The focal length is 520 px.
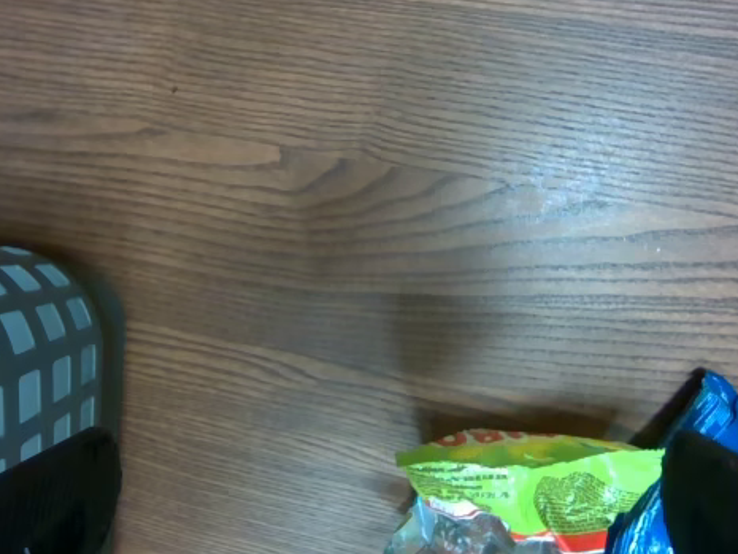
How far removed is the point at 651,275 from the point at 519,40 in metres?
0.148

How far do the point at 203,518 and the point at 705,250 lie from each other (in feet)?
1.160

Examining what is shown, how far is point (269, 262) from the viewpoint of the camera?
31.6cm

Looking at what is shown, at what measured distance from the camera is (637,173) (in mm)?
275

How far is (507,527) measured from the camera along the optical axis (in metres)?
0.269

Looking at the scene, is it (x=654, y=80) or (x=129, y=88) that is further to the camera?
(x=129, y=88)

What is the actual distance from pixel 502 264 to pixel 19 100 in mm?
315

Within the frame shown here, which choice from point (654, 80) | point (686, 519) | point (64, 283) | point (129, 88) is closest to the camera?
point (686, 519)

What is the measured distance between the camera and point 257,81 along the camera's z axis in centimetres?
30.1

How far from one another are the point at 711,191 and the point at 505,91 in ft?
0.405

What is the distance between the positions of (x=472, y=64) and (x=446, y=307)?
0.137m

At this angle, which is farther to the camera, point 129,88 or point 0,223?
point 0,223

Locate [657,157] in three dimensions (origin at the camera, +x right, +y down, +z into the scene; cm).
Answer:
(15.6, -6.4, 27.3)

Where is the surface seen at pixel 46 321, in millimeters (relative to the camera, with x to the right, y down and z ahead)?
(-159, 22, 257)

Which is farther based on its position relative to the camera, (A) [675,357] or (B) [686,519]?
(A) [675,357]

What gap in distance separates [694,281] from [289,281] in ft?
0.759

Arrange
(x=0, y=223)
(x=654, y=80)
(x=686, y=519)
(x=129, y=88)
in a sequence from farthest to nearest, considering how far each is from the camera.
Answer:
(x=0, y=223) → (x=129, y=88) → (x=654, y=80) → (x=686, y=519)

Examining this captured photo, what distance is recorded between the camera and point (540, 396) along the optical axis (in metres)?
0.302

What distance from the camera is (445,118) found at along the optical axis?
287mm

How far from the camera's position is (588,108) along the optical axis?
0.275m

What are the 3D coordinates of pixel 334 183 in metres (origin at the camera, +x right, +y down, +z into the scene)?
(-0.020, -0.055, 0.303)

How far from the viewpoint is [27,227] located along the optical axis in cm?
33.8

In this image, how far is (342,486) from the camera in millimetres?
331
